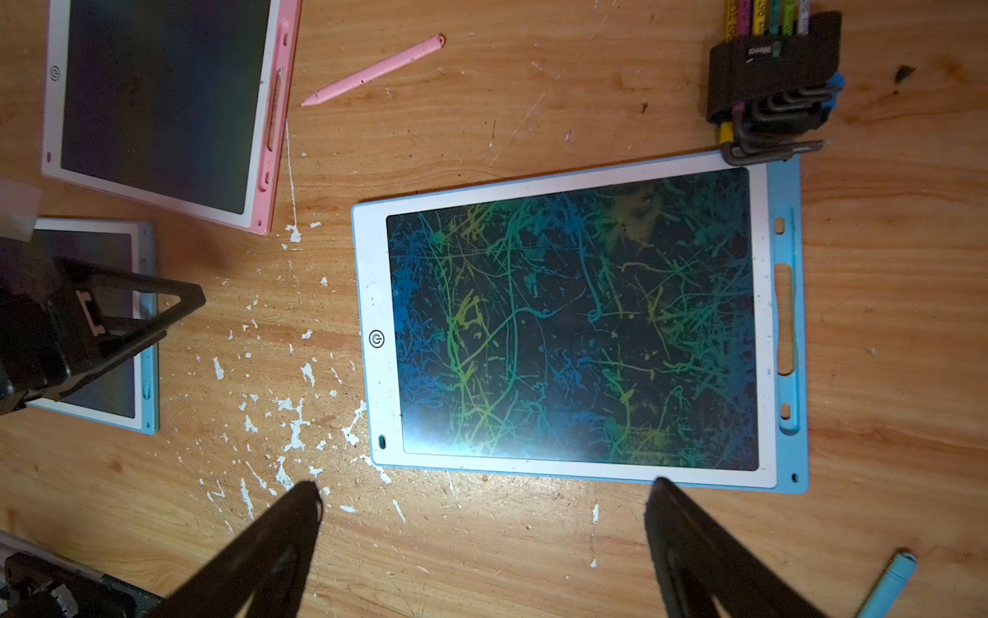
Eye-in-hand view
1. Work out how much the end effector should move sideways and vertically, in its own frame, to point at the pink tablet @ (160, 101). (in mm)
It's 297 mm left and 101 mm up.
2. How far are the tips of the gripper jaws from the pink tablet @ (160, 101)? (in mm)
Around 427 mm to the pink tablet @ (160, 101).
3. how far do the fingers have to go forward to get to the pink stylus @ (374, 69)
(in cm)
23.8 cm.
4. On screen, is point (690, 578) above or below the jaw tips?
Point (690, 578) appears below the jaw tips in the camera image.
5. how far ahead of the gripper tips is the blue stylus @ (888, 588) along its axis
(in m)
Roughly 0.046 m.
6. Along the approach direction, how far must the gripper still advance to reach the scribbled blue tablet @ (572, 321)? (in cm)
Estimated 13.7 cm.
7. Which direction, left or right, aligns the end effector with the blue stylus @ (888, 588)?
That's right.
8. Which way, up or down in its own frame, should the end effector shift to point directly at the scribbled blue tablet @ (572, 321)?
It's down.
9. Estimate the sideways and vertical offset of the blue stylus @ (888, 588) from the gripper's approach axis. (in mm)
It's 223 mm right and 130 mm down in the gripper's frame.
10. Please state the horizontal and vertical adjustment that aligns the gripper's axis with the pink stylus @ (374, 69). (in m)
To center the pink stylus @ (374, 69) on the tool axis, the gripper moves 0.084 m left and 0.118 m up.
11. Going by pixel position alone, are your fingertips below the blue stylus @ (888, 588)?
No.
